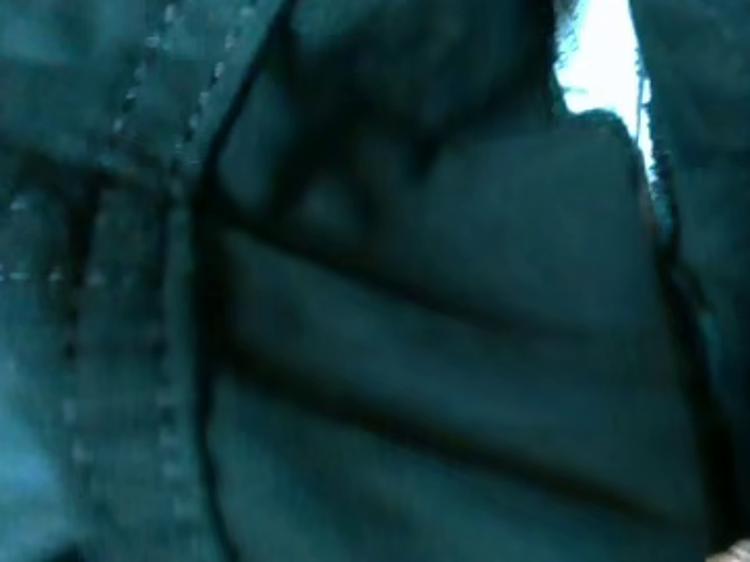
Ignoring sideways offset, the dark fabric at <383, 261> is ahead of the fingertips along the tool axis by 3.4 in.
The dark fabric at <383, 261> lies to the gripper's left.
